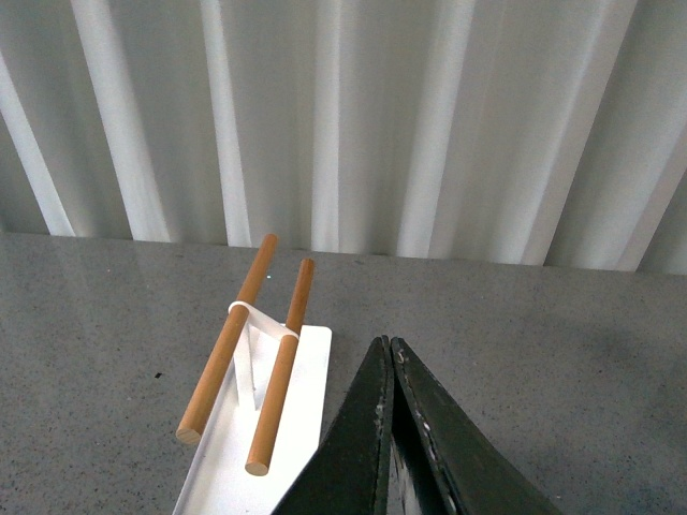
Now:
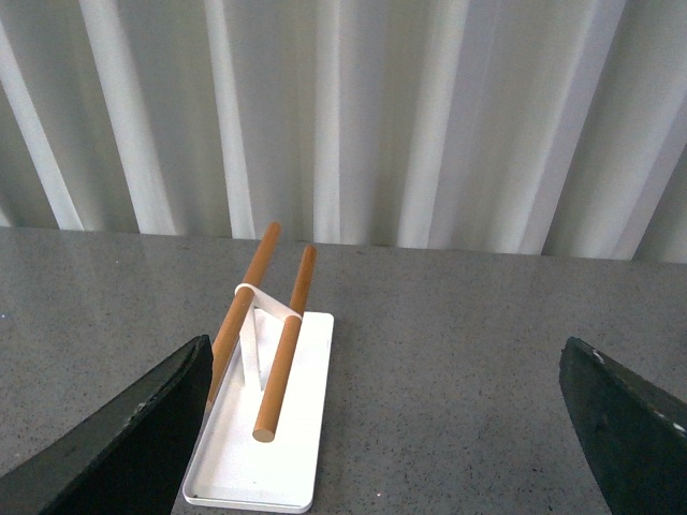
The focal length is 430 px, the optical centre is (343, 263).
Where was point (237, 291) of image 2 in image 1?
[231, 309]
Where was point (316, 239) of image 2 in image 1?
[314, 248]
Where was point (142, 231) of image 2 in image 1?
[135, 237]
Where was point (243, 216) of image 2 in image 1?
[239, 223]
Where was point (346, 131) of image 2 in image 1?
[345, 138]
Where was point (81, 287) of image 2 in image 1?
[70, 296]
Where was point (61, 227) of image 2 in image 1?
[52, 233]
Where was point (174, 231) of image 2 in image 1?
[168, 237]
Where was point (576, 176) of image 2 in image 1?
[581, 185]
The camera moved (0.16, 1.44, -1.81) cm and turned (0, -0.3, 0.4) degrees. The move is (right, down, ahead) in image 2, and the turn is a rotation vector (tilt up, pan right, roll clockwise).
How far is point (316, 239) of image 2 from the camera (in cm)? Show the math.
Same point in image 1: (314, 248)
Lens distortion: small
Corrected for the turn = (314, 248) rotated by (0, 0.3, -0.4) degrees = (316, 248)
Shift in y = 248 - 239 = 9 px, too small to triangulate
Depth by eye ≈ 73.6 cm
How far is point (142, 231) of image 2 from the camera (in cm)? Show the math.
Same point in image 1: (135, 237)
Lens distortion: small
Corrected for the turn = (135, 237) rotated by (0, 0.3, -0.4) degrees = (138, 239)
Shift in y = 239 - 231 = 8 px, too small to triangulate
Depth by eye ≈ 73.2 cm
